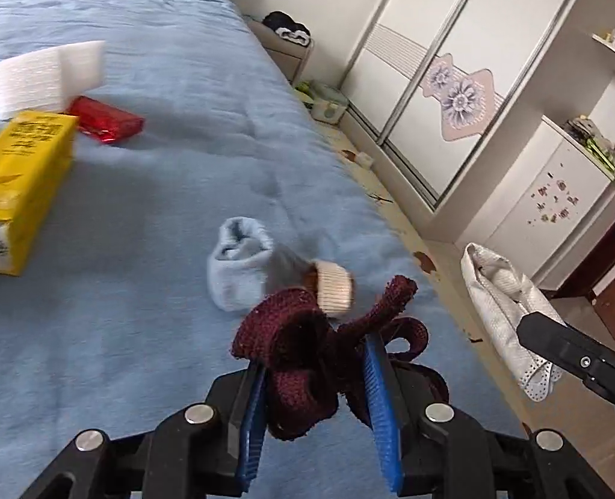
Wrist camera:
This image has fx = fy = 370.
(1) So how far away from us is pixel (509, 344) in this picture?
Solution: 15.7 centimeters
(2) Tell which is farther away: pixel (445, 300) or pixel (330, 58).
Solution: pixel (330, 58)
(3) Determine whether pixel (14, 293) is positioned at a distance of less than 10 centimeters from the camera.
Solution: no
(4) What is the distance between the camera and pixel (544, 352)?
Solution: 14.5 centimeters
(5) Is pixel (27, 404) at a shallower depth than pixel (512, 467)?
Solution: no
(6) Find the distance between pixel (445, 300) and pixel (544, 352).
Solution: 119.4 centimeters
